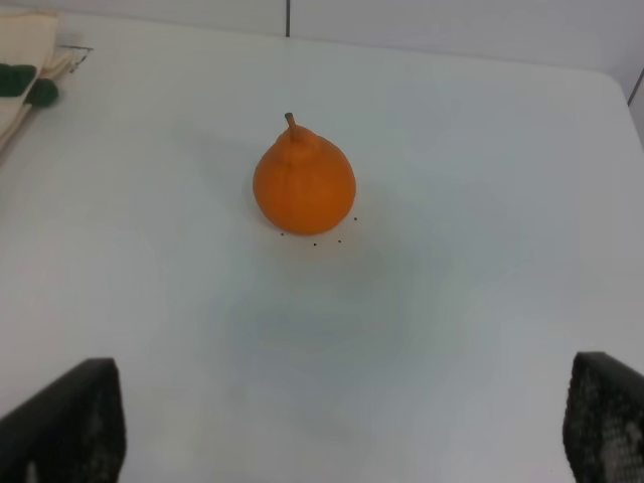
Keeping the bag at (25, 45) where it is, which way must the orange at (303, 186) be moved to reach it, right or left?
left
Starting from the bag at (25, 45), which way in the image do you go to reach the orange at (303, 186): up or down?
down
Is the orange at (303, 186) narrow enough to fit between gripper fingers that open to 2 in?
No
